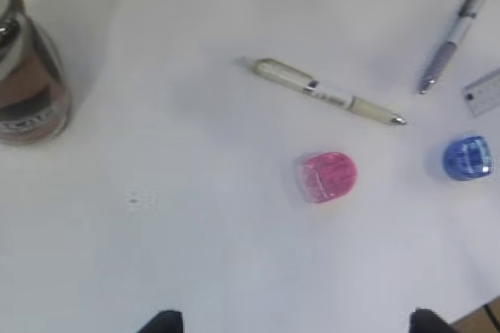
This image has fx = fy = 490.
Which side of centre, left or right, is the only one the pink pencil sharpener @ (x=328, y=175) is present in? right
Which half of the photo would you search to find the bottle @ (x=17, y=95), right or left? left
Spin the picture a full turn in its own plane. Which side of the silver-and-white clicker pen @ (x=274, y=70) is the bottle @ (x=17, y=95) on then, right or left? left
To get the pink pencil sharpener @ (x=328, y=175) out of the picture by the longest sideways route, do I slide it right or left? left
